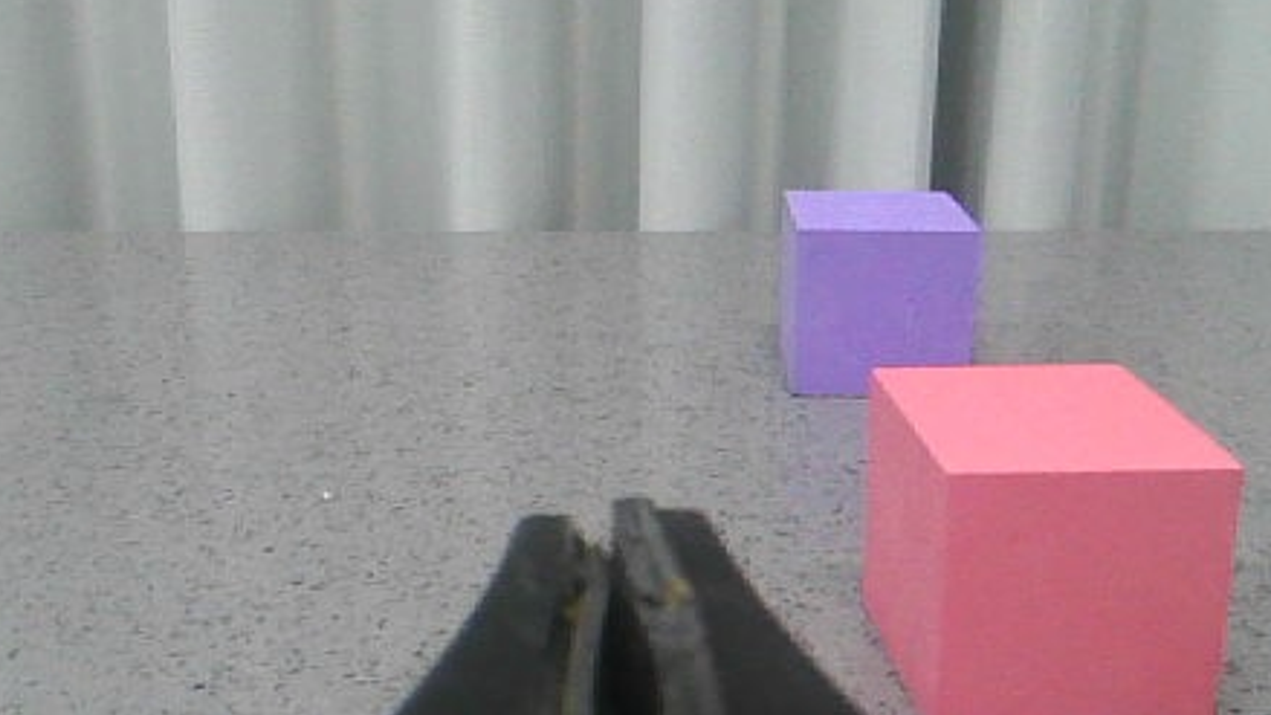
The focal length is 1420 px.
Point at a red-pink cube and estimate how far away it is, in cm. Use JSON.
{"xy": [1049, 508], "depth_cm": 28.5}
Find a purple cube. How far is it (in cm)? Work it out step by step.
Pixel: (881, 267)
Edges: (783, 293), (977, 293)
Apparent size = 977 − 783 = 194 px
Actual size ≈ 6.5 cm
Depth = focal length × actual size / apparent size = 1420 × 6.5 / 194 = 47.6 cm
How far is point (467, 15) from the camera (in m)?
0.701
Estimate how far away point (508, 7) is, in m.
0.707
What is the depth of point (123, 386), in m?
0.506
